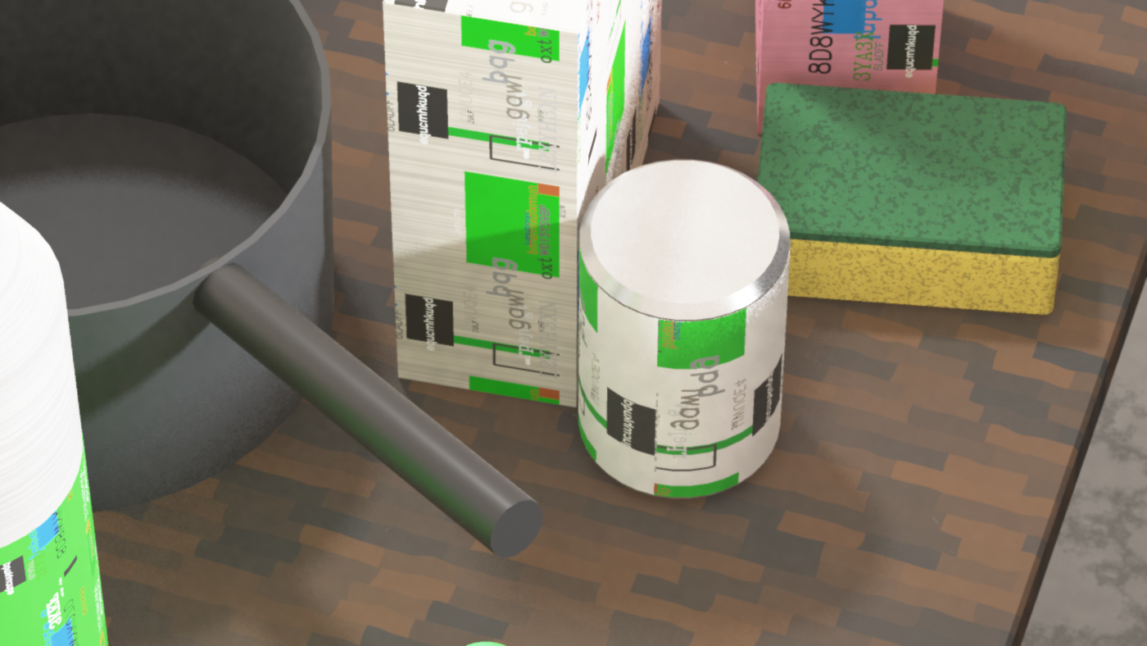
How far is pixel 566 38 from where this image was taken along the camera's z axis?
1.639m

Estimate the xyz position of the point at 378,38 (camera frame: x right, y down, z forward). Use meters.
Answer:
(-0.077, -0.112, 1.910)

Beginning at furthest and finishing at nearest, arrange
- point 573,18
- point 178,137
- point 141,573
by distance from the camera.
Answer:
point 178,137
point 141,573
point 573,18

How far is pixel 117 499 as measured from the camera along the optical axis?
5.771 feet

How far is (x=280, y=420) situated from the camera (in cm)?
178.6

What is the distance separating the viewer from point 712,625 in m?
1.731

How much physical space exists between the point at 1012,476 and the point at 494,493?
0.263 metres

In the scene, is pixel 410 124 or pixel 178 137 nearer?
pixel 410 124

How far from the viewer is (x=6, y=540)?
1.557 meters

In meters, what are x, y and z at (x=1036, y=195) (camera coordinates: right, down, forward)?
(0.172, -0.047, 1.807)

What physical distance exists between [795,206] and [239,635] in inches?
10.41

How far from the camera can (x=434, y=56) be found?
65.36 inches

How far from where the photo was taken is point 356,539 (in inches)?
69.08

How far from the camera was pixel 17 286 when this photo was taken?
1.502 meters

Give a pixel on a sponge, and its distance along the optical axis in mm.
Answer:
(917, 195), 1807 mm

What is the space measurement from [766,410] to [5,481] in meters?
0.327

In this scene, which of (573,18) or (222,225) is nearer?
(573,18)

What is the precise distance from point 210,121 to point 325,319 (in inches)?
4.43
